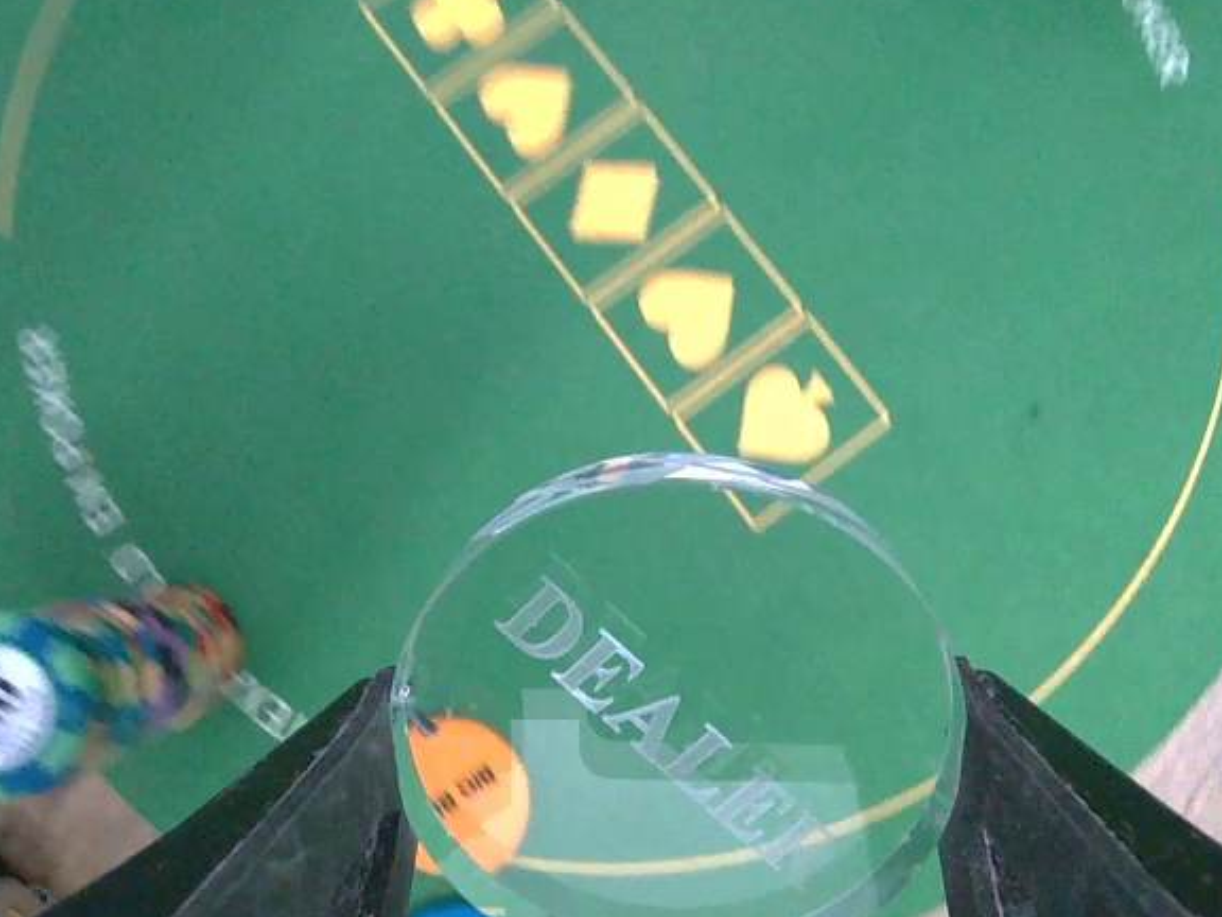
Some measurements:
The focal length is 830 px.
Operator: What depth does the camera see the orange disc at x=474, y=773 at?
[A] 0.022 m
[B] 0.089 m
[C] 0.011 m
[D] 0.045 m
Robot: B
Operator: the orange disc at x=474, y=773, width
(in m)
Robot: 0.010 m.
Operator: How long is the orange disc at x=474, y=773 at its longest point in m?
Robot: 0.016 m.
